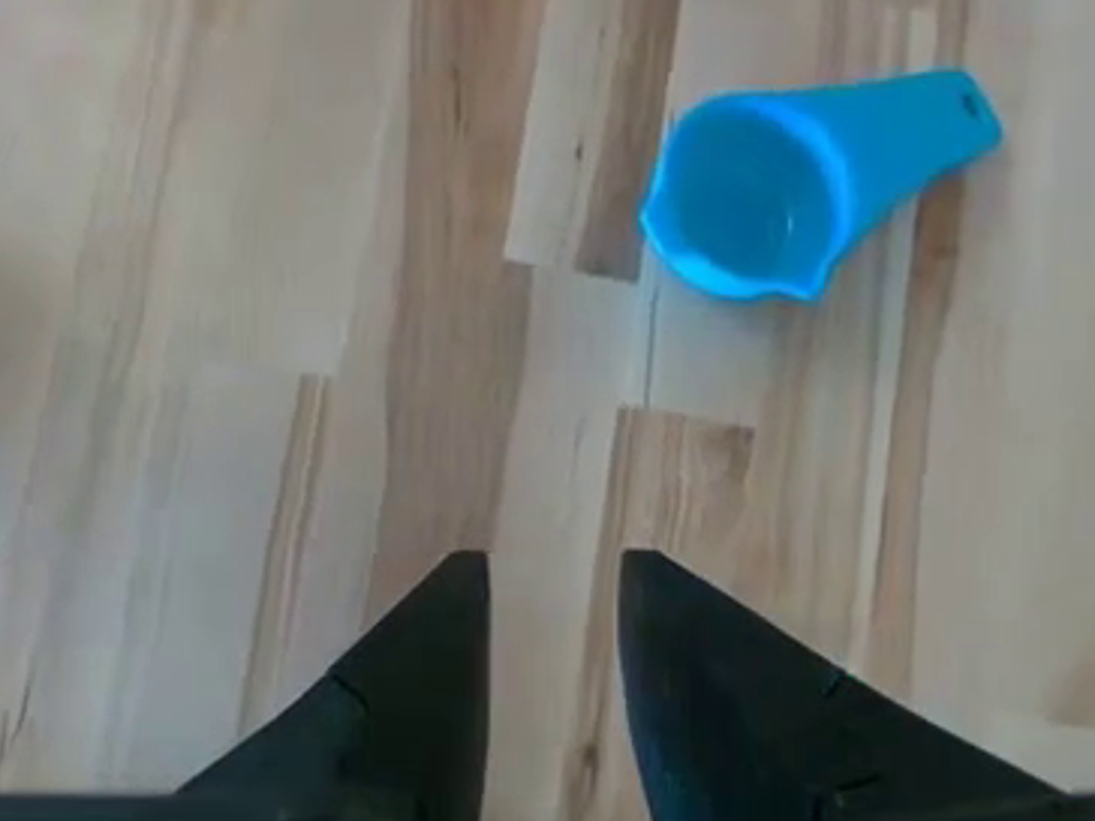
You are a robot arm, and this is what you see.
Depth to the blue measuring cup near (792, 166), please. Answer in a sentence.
Relative to the camera, the blue measuring cup near (792, 166) sits at a depth of 29.0 cm.

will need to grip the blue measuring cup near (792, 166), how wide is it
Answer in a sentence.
The width of the blue measuring cup near (792, 166) is 5.4 cm.

